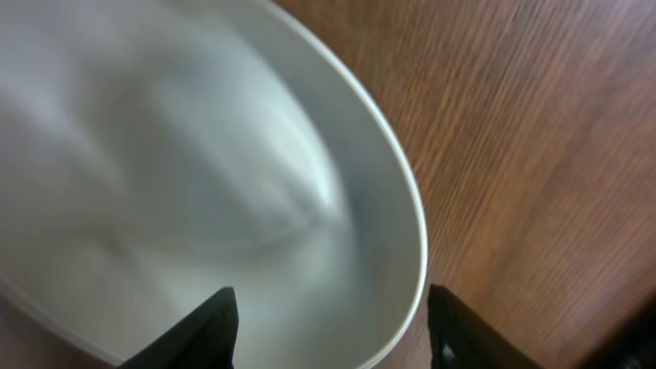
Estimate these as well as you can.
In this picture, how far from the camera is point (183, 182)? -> about 15.9 centimeters
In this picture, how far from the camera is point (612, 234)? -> about 14.9 centimeters
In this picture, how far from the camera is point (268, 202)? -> about 15.9 centimeters
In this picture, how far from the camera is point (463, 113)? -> about 13.3 centimeters
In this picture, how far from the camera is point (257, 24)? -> about 12.5 centimeters
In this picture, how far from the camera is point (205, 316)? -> about 7.4 centimeters
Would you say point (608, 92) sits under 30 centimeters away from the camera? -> yes
